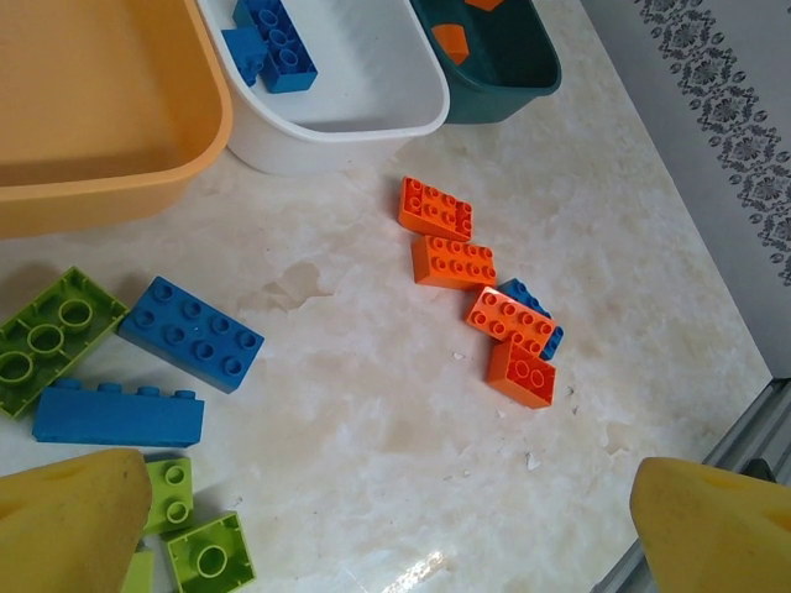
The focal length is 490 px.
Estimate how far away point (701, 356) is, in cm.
54.0
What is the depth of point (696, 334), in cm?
55.1
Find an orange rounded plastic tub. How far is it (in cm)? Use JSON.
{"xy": [116, 99], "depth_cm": 28.1}
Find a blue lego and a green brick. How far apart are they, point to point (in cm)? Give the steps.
Blue lego: pixel (182, 330), depth ≈ 23.9 cm
Green brick: pixel (210, 559), depth ≈ 21.7 cm
Difference in the image plane ≈ 10.4 cm
Depth difference = 23.9 − 21.7 = 2.2 cm
Distance = √(difference in the image plane² + depth difference²) = √(10.4² + 2.2²) = 10.6 cm
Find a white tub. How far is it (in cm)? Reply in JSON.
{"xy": [377, 95], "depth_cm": 38.5}
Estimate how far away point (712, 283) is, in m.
0.615
